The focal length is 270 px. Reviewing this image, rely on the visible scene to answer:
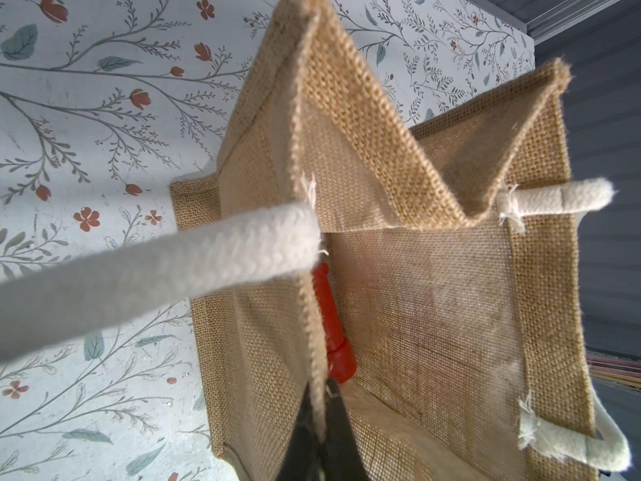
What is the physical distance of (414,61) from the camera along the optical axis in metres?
0.411

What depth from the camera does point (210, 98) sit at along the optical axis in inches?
10.41

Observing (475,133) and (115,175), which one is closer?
(475,133)

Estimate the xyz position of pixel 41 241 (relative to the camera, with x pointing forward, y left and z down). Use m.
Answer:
(0.203, 0.213, 0.001)

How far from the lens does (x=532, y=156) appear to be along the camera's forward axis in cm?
13.2

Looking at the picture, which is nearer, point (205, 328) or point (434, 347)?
point (434, 347)

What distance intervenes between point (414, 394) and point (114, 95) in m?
0.340

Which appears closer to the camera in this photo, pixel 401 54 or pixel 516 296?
pixel 516 296

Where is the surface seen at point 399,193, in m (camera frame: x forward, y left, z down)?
(0.090, -0.026, -0.015)

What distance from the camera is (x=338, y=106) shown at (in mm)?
78

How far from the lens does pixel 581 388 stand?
136mm

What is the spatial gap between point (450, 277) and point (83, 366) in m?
0.292

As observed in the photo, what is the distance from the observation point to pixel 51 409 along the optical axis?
207 mm

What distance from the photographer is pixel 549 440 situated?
146 millimetres

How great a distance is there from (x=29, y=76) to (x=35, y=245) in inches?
4.68

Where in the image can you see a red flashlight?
(330,325)

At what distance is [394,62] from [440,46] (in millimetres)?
118

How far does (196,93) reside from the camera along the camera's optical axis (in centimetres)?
25.8
